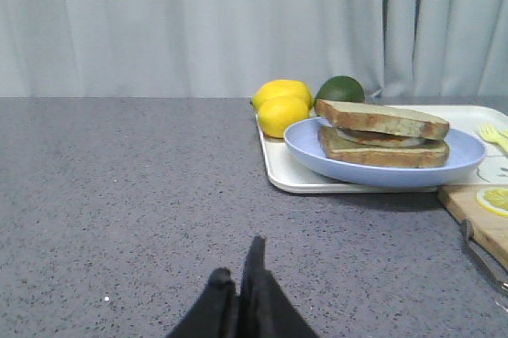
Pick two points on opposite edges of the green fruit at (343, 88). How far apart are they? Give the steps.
Real size ≈ 6.1 cm
Edges: (321, 87), (363, 89)
Size in pixels = √((363 - 321)² + (89 - 87)²) = 42 px
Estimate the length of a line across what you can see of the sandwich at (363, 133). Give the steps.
Real size ≈ 14.9 cm
Edges: (319, 129), (445, 141)
Size in pixels = √((445 - 319)² + (141 - 129)²) = 127 px
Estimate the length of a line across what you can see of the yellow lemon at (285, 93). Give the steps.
Real size ≈ 8.1 cm
Edges: (254, 95), (310, 93)
Size in pixels = √((310 - 254)² + (95 - 93)²) = 56 px
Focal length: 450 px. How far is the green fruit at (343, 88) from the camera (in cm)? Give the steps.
Distance = focal length × real size / size in pixels = 450 × 6.1 / 42 = 65.4 cm
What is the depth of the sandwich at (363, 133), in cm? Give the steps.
Distance = focal length × real size / size in pixels = 450 × 14.9 / 127 = 52.8 cm
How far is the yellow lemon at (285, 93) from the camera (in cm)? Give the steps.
Distance = focal length × real size / size in pixels = 450 × 8.1 / 56 = 65.1 cm
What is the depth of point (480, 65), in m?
0.800
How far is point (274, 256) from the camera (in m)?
0.392
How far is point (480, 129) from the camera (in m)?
0.649
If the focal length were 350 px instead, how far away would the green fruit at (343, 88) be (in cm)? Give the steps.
Distance = focal length × real size / size in pixels = 350 × 6.1 / 42 = 50.8 cm
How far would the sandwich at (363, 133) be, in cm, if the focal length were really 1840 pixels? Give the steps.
Distance = focal length × real size / size in pixels = 1840 × 14.9 / 127 = 215.9 cm
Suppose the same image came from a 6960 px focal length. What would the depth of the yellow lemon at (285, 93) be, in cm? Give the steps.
Distance = focal length × real size / size in pixels = 6960 × 8.1 / 56 = 1006.7 cm
